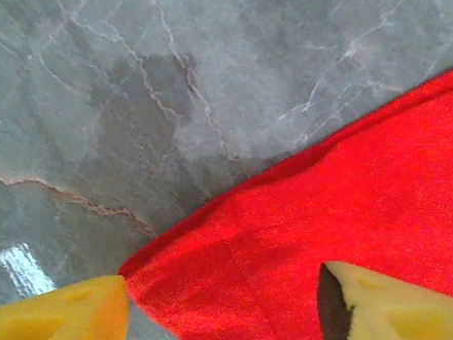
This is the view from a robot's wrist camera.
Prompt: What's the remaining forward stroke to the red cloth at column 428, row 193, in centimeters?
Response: 4.2 cm

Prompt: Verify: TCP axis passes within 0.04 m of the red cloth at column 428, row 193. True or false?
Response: false

